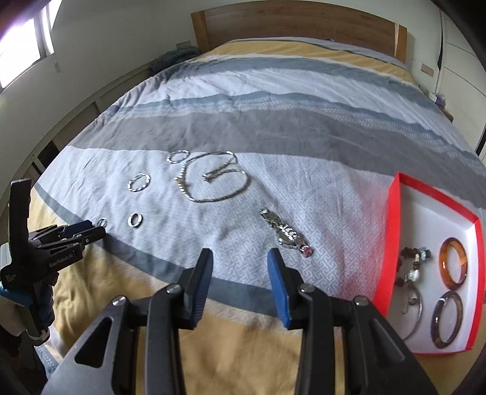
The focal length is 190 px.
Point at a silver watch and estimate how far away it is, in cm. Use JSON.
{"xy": [285, 232], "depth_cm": 18.8}
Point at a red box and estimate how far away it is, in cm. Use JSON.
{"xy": [395, 212], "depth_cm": 15.5}
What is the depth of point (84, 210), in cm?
25.0
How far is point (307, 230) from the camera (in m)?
0.186
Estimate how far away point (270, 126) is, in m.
0.311
